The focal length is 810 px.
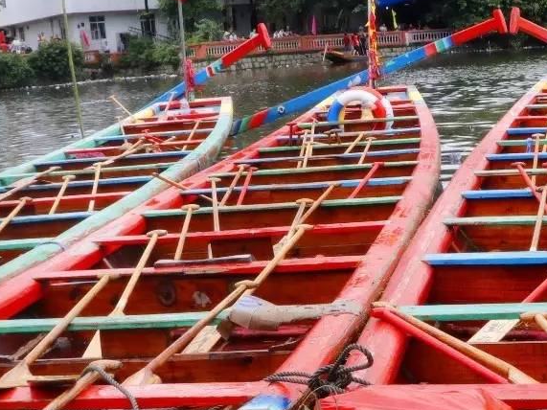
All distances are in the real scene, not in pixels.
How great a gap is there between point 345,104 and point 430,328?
21.3 feet

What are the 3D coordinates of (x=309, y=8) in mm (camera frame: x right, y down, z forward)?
(1657, -8396, 35711)

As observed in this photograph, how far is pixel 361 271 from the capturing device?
13.1 feet

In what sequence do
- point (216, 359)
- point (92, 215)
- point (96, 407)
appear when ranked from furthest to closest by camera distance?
point (92, 215) → point (216, 359) → point (96, 407)

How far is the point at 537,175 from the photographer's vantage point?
19.0ft

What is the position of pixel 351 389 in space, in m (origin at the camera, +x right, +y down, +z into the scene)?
(0.22, 0.53, 2.30)

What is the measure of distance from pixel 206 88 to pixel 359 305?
24340 millimetres

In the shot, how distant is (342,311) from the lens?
3.42 metres

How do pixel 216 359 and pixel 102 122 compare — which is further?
pixel 102 122

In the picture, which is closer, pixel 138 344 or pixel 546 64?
pixel 138 344

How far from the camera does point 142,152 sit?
9.08 metres

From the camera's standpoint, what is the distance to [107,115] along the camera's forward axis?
73.6ft

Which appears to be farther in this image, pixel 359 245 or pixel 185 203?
pixel 185 203

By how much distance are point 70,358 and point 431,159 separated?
379 centimetres

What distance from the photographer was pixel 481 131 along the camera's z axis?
44.4 ft

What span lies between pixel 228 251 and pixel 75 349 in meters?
1.33

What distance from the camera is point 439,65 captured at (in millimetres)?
30256

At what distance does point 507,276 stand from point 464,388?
1.90m

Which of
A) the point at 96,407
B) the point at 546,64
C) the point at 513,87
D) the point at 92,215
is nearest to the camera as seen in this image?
the point at 96,407

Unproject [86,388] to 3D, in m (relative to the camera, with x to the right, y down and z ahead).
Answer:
(-0.65, 0.65, 2.97)

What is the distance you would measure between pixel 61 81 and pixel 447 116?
2462 centimetres

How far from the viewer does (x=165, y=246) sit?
5218 millimetres

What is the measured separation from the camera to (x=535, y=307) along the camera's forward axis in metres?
3.02
